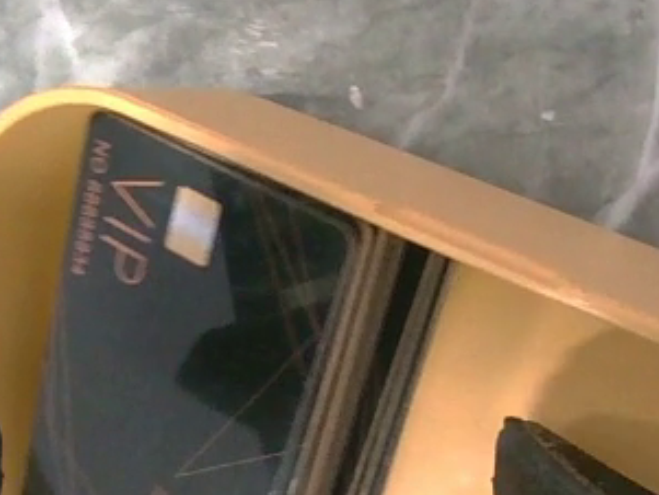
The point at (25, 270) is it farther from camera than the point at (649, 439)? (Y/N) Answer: Y
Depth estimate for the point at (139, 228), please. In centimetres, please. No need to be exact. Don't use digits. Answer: sixteen centimetres
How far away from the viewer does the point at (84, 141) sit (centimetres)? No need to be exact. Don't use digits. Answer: sixteen centimetres
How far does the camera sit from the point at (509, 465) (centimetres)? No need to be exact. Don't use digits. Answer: fourteen centimetres
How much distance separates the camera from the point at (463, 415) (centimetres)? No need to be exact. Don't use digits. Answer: sixteen centimetres
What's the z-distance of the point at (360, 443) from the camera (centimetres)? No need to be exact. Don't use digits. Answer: sixteen centimetres
